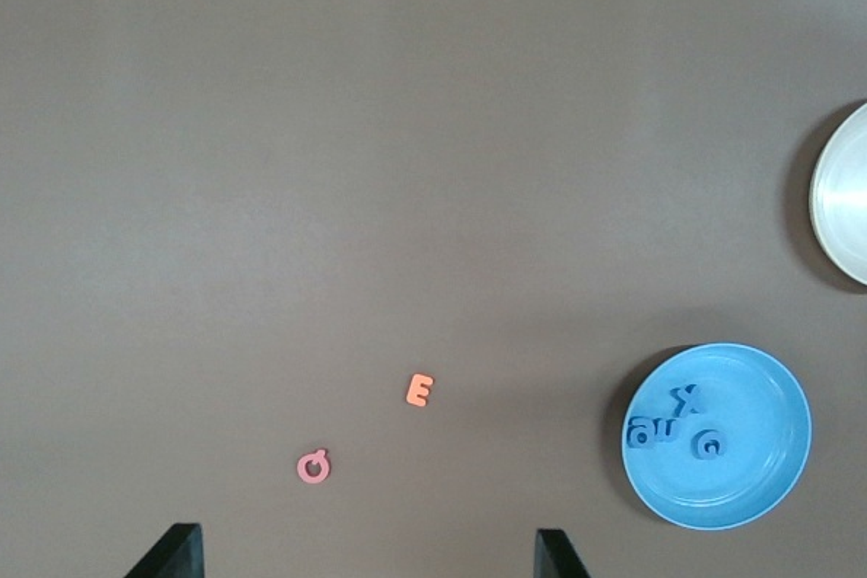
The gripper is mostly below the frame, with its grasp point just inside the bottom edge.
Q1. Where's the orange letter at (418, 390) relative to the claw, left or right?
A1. Right

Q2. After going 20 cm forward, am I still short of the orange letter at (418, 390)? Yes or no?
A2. Yes

